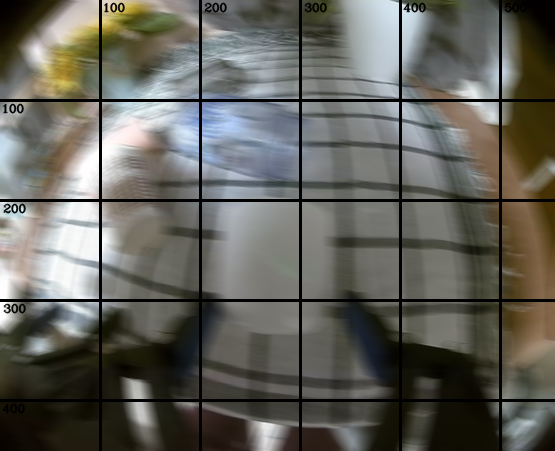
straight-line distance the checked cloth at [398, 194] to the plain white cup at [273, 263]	0.139 meters
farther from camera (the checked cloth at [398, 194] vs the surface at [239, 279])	the checked cloth at [398, 194]
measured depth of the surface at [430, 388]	0.104 meters
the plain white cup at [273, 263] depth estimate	0.095 meters
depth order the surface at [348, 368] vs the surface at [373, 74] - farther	the surface at [373, 74]
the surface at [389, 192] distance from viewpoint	0.168 meters
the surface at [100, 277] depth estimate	0.170 meters
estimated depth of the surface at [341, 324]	0.136 meters
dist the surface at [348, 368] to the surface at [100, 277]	0.254 meters
